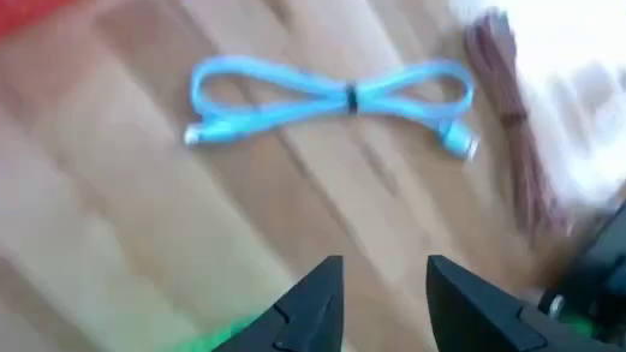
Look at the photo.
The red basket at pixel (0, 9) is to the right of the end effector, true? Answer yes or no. no
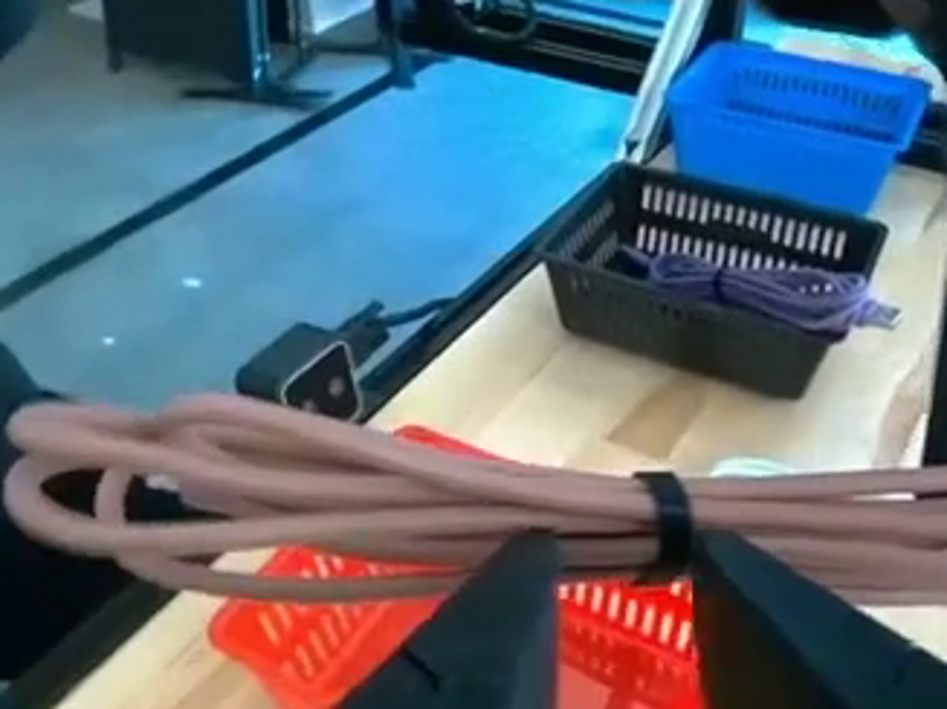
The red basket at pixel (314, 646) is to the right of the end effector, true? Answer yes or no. no
